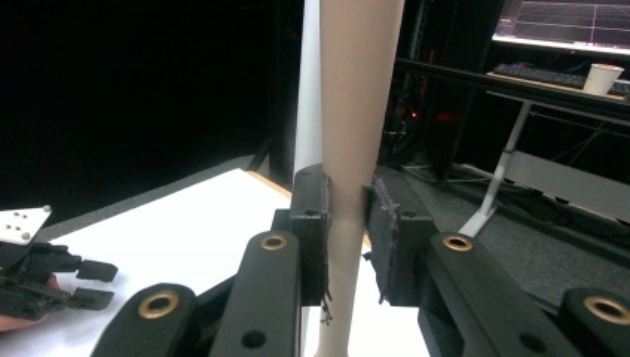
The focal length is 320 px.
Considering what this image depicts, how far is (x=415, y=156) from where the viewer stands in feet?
7.352

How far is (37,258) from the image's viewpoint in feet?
1.198

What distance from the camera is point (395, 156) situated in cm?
216.4

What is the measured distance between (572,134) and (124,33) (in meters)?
1.908

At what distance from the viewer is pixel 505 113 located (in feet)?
5.952

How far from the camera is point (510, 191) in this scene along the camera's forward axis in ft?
6.333

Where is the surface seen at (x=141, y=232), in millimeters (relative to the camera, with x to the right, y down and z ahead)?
(-282, 89, 526)

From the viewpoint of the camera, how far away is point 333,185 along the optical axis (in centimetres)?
9.5

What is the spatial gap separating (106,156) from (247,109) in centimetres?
69.9

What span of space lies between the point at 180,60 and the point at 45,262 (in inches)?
43.68

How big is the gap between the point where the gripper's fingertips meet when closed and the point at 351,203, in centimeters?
1.7

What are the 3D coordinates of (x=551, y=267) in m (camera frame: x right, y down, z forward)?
(1.052, 0.393, 1.419)

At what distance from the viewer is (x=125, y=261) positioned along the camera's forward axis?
47.3cm

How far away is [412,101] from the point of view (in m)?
2.076

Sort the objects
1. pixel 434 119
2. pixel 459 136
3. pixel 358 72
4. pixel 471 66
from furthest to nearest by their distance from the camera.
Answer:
pixel 434 119, pixel 459 136, pixel 471 66, pixel 358 72

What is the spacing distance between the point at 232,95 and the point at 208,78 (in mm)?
162

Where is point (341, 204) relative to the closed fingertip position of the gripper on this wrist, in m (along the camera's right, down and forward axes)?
(-0.001, 0.001, -0.016)

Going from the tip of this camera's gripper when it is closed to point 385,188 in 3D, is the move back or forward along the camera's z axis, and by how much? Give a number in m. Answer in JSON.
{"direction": "back", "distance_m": 0.024}

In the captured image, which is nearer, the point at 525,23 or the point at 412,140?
the point at 525,23

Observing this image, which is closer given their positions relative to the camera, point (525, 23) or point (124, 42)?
point (124, 42)

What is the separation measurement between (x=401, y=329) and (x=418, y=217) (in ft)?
1.276

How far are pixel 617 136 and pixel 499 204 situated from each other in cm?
60.5

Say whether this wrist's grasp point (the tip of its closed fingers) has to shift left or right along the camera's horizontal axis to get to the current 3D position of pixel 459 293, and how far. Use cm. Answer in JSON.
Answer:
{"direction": "right", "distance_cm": 1.7}

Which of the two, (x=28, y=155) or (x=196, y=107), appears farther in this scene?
(x=196, y=107)

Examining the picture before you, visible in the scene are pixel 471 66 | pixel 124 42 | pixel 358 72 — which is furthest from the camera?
pixel 471 66

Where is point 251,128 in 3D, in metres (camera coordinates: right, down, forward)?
(-0.337, -0.266, 1.741)

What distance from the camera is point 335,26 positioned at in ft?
0.235
